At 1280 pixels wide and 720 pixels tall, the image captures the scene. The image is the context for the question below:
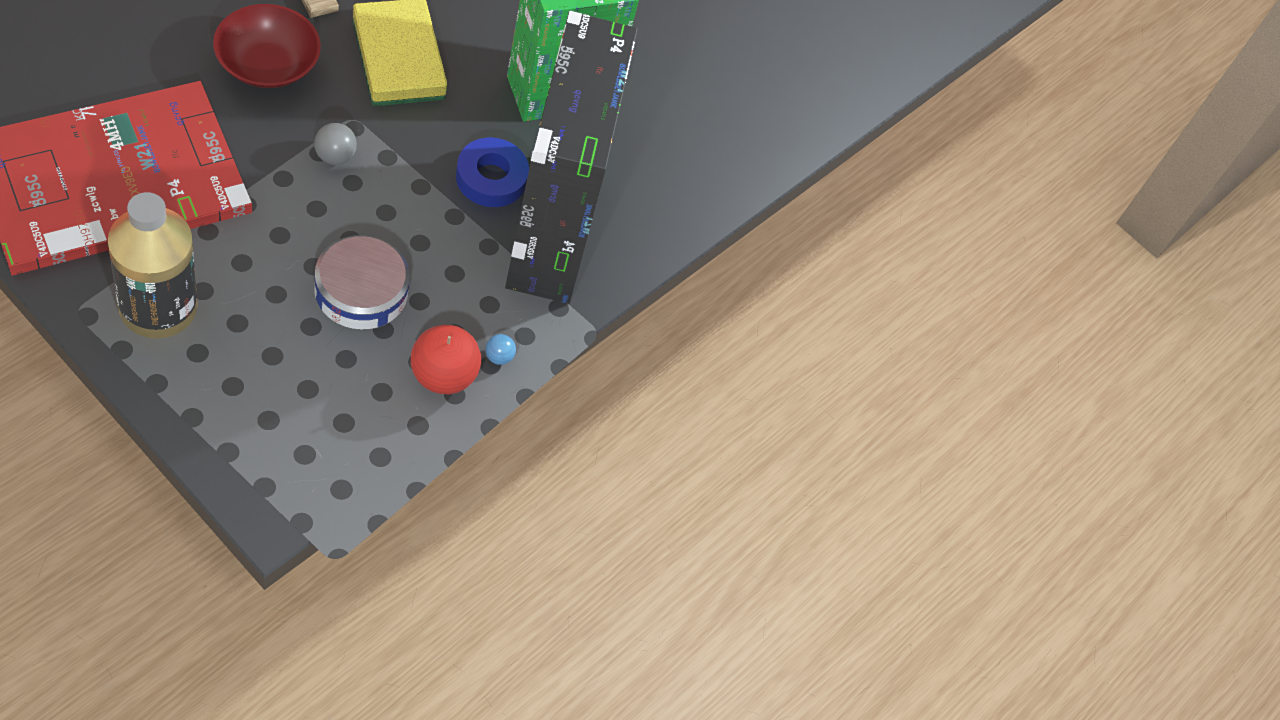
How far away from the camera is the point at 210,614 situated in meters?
2.168

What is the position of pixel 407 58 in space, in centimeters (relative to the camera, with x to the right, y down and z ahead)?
(-23.0, -29.8, 169.7)

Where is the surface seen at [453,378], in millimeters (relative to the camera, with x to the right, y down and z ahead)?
(-163, 16, 1503)

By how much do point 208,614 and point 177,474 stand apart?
29.88 inches

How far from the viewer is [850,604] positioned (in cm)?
233.4

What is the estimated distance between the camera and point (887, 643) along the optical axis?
2.314 meters

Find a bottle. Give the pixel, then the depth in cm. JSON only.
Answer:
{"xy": [153, 268], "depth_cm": 142.9}

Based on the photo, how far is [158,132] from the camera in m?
1.611

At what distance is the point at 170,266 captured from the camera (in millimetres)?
1435

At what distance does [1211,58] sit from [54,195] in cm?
212.2

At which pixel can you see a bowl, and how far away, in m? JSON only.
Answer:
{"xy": [266, 45], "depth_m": 1.699}

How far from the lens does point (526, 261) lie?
1566mm

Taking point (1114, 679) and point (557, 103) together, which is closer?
point (557, 103)

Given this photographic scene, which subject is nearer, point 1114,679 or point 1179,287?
point 1114,679

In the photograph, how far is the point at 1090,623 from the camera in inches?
93.87

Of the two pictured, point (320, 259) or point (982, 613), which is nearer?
point (320, 259)

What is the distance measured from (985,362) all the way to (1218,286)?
0.447 meters

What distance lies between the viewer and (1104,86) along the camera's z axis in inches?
114.38

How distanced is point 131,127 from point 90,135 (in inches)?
1.49
